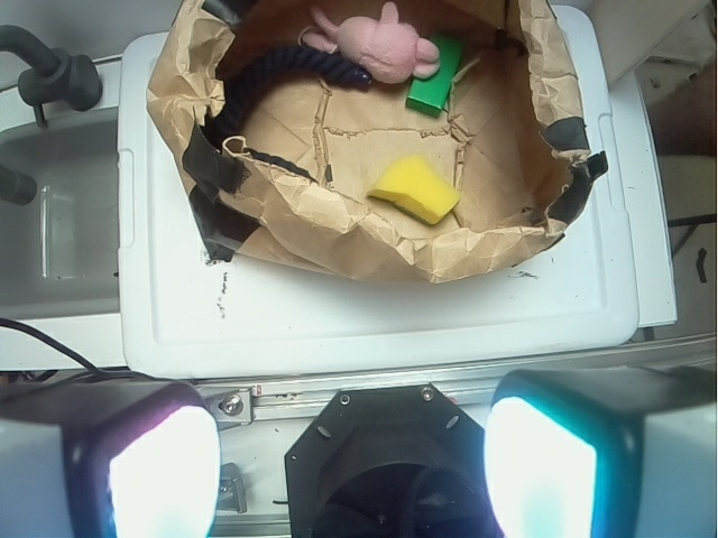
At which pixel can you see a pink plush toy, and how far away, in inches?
(376, 46), 10.5 inches

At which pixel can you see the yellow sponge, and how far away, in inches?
(415, 188), 10.7 inches

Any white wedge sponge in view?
No.

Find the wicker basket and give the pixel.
I don't see a wicker basket.

